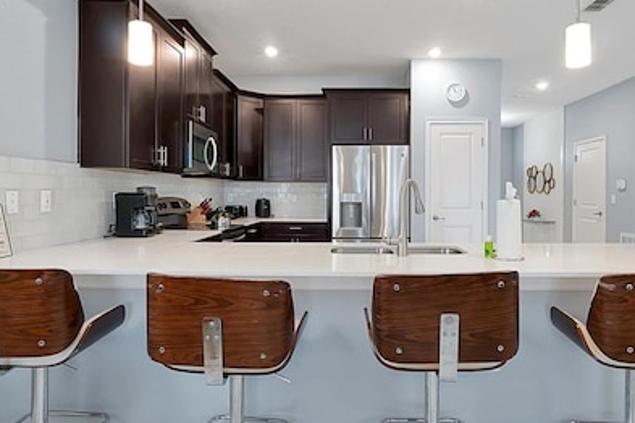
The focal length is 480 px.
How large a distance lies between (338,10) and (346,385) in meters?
2.83

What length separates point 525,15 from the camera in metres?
3.74

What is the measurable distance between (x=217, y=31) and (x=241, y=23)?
1.04 feet

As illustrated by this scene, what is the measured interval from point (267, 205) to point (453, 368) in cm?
449

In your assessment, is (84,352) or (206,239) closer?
(84,352)

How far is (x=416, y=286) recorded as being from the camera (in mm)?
1510

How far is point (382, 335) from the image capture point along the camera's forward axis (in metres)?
1.55

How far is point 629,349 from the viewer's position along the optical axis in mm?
1509

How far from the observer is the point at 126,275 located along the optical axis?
183 cm

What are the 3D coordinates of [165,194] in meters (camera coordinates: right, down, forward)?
(-1.31, -0.15, 4.31)

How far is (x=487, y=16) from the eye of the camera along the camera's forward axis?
149 inches

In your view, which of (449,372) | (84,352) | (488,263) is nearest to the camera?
(449,372)

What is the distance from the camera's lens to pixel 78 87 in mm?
2839

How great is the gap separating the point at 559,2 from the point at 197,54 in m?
2.84

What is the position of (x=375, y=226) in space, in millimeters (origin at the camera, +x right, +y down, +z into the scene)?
(611, 159, 4961)

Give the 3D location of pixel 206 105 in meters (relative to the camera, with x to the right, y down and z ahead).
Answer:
(-0.94, -0.90, 4.19)

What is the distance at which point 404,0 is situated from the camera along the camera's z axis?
3517 millimetres

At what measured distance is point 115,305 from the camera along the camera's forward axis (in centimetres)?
216

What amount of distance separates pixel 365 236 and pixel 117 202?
2.58 meters

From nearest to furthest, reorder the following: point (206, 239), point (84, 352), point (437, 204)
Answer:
point (84, 352) < point (206, 239) < point (437, 204)

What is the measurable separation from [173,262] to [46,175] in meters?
1.11

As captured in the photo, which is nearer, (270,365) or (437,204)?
(270,365)

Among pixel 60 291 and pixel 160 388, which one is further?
pixel 160 388
